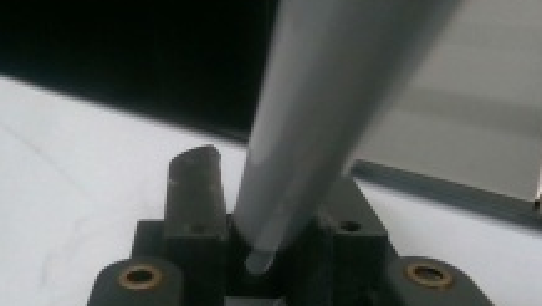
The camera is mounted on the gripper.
Seen from the camera, point (396, 128) lies further off than point (192, 53) by about 0.36 m.
Seen from the camera, point (488, 182) lies further off than point (8, 8) by about 0.66 m.
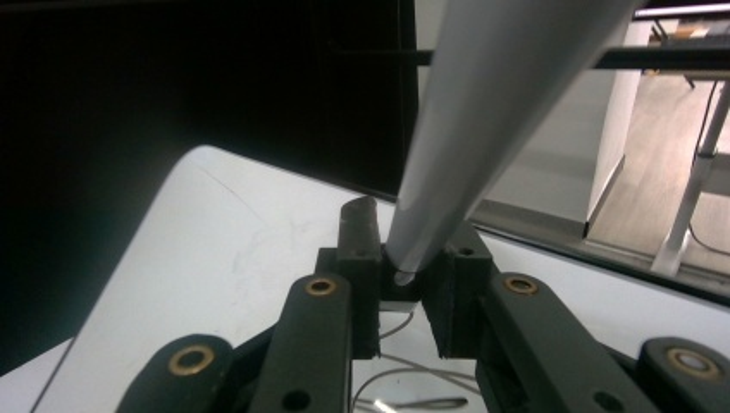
Seen from the camera, point (93, 334) lies further off than point (539, 317) by about 0.16 m.
Seen from the camera, point (236, 129) lies further off than point (531, 286) by about 0.90 m.
